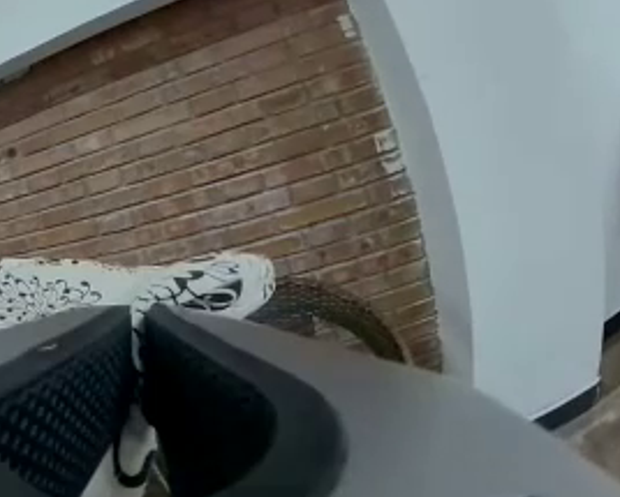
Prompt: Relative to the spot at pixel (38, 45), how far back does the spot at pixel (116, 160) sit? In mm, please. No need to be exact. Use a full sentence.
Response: Depth-wise, the spot at pixel (116, 160) exceeds the spot at pixel (38, 45) by 253mm.

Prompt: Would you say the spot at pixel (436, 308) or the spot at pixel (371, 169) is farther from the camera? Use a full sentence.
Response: Between the spot at pixel (371, 169) and the spot at pixel (436, 308), the one that lies farther from the camera is the spot at pixel (436, 308).

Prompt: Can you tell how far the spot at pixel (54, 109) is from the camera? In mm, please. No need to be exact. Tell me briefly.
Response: The spot at pixel (54, 109) sits 724mm from the camera.

